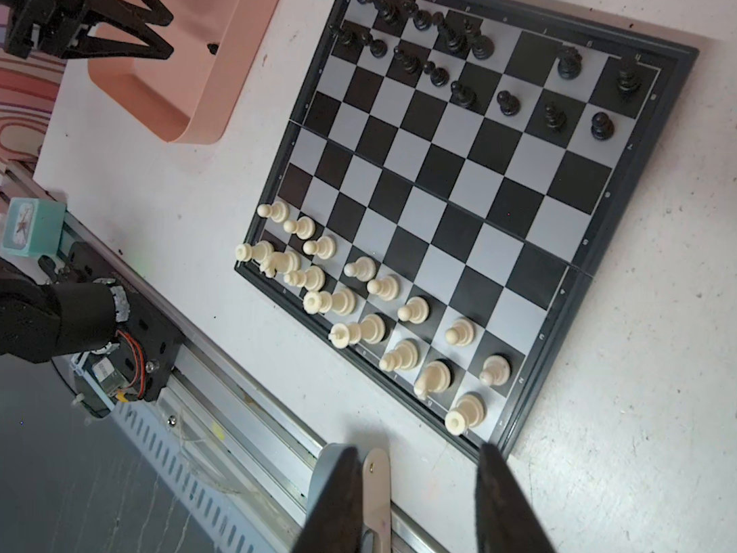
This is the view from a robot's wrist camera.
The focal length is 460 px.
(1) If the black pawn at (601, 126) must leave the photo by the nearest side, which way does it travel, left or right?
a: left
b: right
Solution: b
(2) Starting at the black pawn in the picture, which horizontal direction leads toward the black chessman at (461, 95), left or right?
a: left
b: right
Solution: a
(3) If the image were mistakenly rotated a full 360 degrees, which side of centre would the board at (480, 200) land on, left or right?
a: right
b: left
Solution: a
